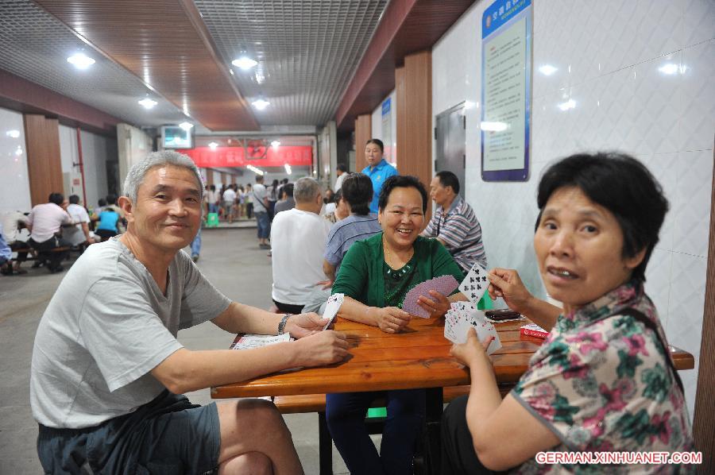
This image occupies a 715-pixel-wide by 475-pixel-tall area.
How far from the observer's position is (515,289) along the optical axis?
1.51 m

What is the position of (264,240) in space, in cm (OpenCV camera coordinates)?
(-220, 7, 1090)

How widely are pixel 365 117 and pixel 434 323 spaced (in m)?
8.86

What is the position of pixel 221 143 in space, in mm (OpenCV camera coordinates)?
(-5237, -3619, 17812)

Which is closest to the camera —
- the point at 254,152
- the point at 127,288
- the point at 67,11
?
the point at 127,288

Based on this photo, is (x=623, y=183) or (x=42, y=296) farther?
(x=42, y=296)

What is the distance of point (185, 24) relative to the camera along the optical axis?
5.00 metres

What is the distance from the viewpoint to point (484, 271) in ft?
5.17

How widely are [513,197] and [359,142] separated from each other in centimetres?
736

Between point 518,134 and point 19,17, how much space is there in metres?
5.60

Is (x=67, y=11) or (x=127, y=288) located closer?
(x=127, y=288)

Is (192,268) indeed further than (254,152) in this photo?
No

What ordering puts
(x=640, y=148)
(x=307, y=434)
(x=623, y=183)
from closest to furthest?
1. (x=623, y=183)
2. (x=640, y=148)
3. (x=307, y=434)

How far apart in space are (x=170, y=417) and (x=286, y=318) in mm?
544

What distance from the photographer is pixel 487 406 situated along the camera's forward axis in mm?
1029

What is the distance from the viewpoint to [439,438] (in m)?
1.49

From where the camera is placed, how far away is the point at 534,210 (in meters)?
3.07

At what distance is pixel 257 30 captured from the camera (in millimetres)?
5762

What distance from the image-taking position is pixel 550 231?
39.8 inches

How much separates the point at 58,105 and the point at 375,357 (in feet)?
35.0

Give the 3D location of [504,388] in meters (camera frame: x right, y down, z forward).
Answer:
(0.60, 0.61, 1.88)

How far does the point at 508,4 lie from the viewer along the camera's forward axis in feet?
10.8

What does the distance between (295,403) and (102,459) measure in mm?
749
